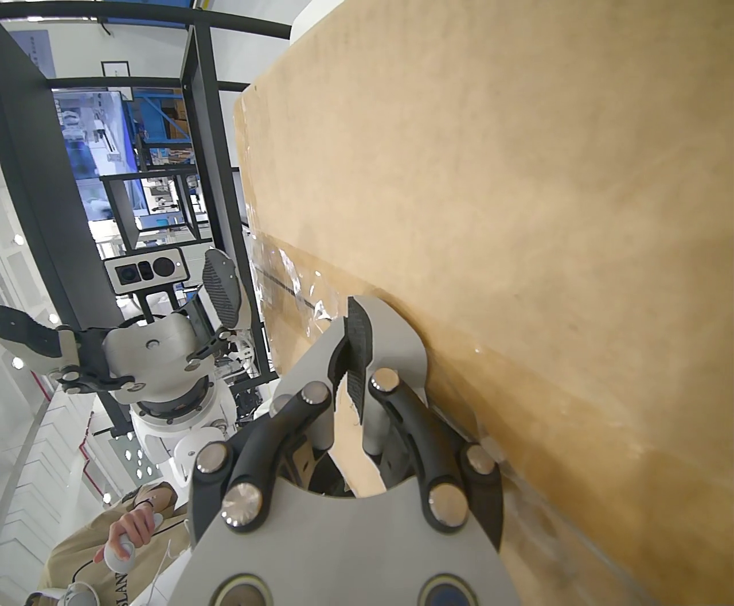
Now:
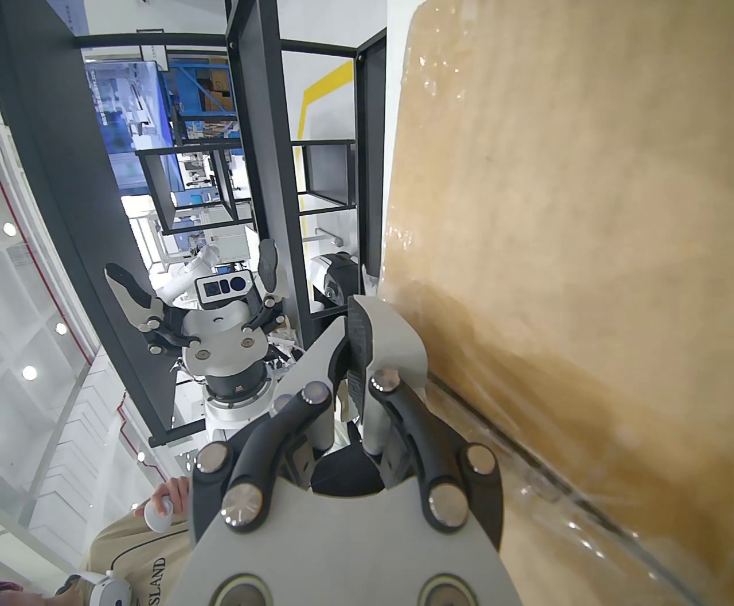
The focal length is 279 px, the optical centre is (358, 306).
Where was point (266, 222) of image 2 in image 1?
[222, 240]
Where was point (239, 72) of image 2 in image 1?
[193, 110]
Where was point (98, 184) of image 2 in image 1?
[67, 205]
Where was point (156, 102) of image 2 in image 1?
[120, 130]
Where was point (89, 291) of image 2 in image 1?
[58, 293]
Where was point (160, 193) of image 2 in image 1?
[124, 216]
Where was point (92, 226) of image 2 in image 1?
[62, 240]
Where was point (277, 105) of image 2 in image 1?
[220, 138]
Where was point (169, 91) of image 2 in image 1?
[133, 119]
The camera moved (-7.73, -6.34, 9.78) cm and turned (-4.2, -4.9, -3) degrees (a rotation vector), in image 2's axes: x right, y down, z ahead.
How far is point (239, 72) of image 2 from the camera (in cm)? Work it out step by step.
Same point in image 1: (193, 110)
Lens distortion: too large to triangulate
Depth ≈ 54.9 cm
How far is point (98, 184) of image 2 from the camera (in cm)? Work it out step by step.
Same point in image 1: (67, 205)
Lens distortion: too large to triangulate
Depth ≈ 47.3 cm
